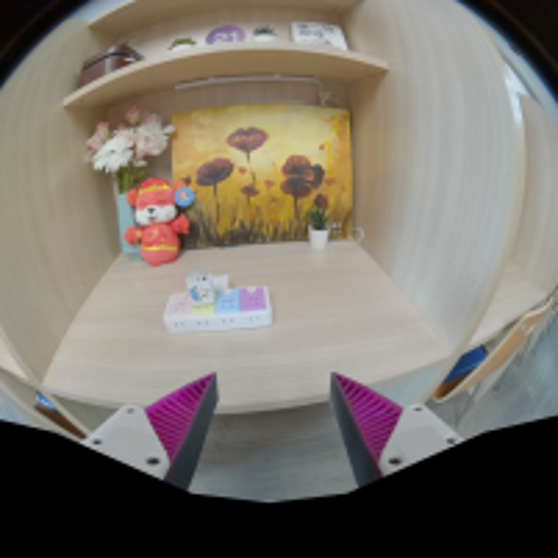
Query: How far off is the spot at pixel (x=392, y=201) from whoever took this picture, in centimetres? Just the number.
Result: 48.1
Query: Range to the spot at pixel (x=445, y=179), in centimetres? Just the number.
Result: 30.6
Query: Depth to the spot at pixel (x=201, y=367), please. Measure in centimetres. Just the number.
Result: 33.7
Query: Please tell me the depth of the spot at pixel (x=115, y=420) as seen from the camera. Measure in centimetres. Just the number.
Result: 7.5
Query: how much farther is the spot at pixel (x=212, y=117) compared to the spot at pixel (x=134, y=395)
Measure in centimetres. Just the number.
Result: 25.1
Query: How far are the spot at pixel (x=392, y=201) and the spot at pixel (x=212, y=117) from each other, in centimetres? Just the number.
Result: 50.6
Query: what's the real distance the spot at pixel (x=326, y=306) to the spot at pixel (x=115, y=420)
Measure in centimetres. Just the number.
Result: 41.2
